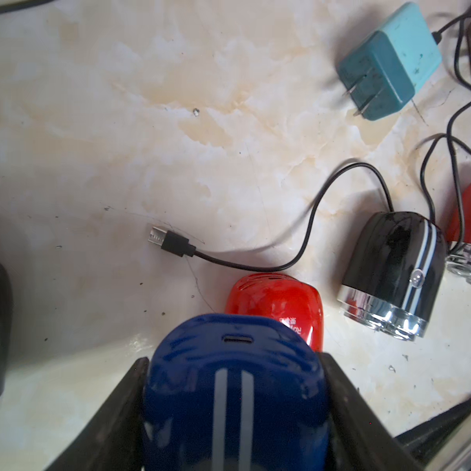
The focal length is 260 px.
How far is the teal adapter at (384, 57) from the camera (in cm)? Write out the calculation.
True span: about 4.0 cm
Edge pixels: (366, 38), (416, 92)
Span in pixels = sqrt((416 - 366)^2 + (92 - 38)^2) = 74 px
Distance from the camera = focal length * true span / span in pixels = 260 * 4.0 / 74 = 14.1 cm
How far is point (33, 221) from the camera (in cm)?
12.3
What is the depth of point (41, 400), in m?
0.128
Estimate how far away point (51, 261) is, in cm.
12.6
